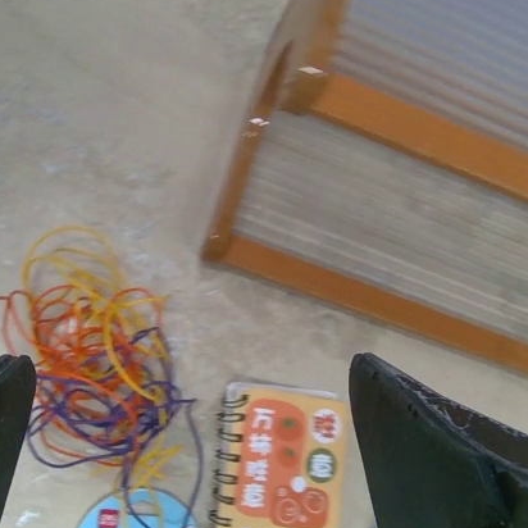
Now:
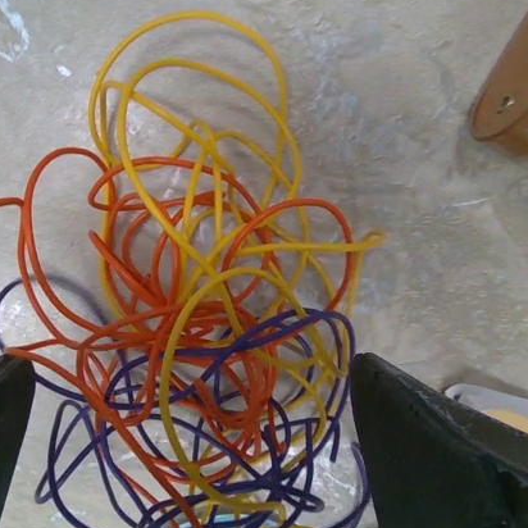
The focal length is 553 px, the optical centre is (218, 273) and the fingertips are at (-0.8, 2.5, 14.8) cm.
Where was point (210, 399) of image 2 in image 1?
[104, 412]
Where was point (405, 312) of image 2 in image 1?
[196, 351]
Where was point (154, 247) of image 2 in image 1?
[62, 331]
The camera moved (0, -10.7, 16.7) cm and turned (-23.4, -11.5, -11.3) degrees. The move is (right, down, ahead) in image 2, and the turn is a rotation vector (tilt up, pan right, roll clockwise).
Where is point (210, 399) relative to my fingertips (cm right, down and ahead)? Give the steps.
In image 1: (104, 412)
Lens distortion: small
Corrected for the turn = (104, 412) rotated by (23.4, 11.5, 11.3) degrees = (216, 169)
Disparity in y = 169 - 399 = -230 px
Pixels from centre = 169 - 273 = -104 px
Depth = (focal length * move down - pixels from centre * move ahead) / disparity = (553 * (-10.7) - (-104) * 16.7) / (-230) = (-5917.1 - (-1736.8)) / (-230) = -4180.3 / (-230) = 18.2 cm
Right of the camera = (x - centre x) * depth / focal length = (210 - 218) * 18.2 / 553 = -0.3 cm
Down from the camera = (y - centre y) * depth / focal length = (399 - 273) * 18.2 / 553 = 4.1 cm
Offset = (right, down, depth) - fingertips = (-0.3, 4.1, 18.2) - (-0.8, 2.5, 14.8) = (0.5, 1.6, 3.4) cm
If I closed now, would that point be between the fingertips? no
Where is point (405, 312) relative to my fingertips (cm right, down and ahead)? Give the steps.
In image 1: (196, 351)
Lens distortion: small
Corrected for the turn = (196, 351) rotated by (23.4, 11.5, 11.3) degrees = (317, 127)
Disparity in y = 127 - 312 = -185 px
Pixels from centre = 127 - 273 = -146 px
Depth = (focal length * move down - pixels from centre * move ahead) / disparity = (553 * (-10.7) - (-146) * 16.7) / (-185) = (-5917.1 - (-2438.2)) / (-185) = -3478.9 / (-185) = 18.8 cm
Right of the camera = (x - centre x) * depth / focal length = (405 - 218) * 18.8 / 553 = 6.4 cm
Down from the camera = (y - centre y) * depth / focal length = (312 - 273) * 18.8 / 553 = 1.3 cm
Offset = (right, down, depth) - fingertips = (6.4, 1.3, 18.8) - (-0.8, 2.5, 14.8) = (7.2, -1.2, 4.0) cm
If I closed now, would that point be between the fingertips? no
